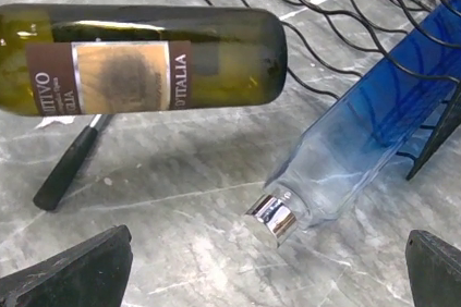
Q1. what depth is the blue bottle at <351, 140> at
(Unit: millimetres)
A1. roughly 358 mm

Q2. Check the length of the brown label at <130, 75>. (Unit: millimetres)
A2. roughly 99 mm

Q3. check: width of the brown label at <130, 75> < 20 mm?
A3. nope

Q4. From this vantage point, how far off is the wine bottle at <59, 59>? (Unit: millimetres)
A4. roughly 294 mm

